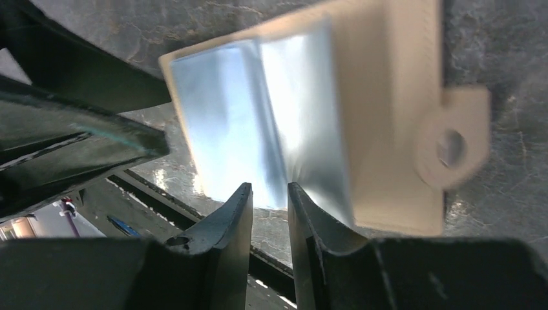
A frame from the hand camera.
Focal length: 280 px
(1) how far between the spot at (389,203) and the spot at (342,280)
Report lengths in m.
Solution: 0.093 m
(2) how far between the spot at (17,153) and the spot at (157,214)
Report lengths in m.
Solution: 0.176 m
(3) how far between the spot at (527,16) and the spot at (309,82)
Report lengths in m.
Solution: 0.075 m
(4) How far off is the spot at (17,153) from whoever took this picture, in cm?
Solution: 11.9 cm
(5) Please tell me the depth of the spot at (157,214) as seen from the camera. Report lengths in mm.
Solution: 284 mm
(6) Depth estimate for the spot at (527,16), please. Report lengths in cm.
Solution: 8.5 cm
